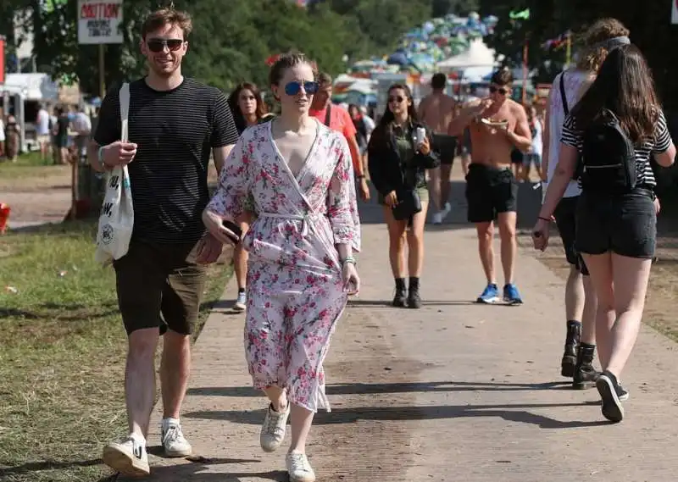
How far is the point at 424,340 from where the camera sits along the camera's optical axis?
29.5 ft

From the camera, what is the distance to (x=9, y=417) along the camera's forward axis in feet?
22.3

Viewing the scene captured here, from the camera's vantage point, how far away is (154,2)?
17.9 m

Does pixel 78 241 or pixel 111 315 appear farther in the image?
pixel 78 241

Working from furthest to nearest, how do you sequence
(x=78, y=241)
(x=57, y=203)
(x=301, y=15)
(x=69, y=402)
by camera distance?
(x=301, y=15) → (x=57, y=203) → (x=78, y=241) → (x=69, y=402)

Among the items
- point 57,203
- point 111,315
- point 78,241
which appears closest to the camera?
point 111,315

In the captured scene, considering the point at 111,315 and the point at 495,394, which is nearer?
the point at 495,394

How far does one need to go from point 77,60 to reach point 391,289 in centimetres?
1175

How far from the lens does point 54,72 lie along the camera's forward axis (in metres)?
22.5

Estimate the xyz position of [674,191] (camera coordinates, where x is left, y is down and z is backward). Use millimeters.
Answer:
(-5721, -854, -22766)

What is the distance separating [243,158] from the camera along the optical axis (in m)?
5.49

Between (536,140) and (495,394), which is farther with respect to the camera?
(536,140)

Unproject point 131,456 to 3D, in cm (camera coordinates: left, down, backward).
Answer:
(83, 86, -532)

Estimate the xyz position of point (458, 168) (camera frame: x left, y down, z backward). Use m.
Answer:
(-2.86, -1.74, -31.83)

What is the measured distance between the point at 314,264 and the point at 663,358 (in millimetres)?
3537

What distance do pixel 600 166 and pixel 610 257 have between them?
47 cm

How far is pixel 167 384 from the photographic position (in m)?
5.95

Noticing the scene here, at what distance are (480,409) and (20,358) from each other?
317 centimetres

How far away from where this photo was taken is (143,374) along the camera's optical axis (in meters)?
5.62

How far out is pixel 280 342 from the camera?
543 cm

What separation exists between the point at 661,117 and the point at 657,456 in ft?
5.52

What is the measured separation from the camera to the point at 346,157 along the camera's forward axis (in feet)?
18.1

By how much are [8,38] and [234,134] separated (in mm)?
18335
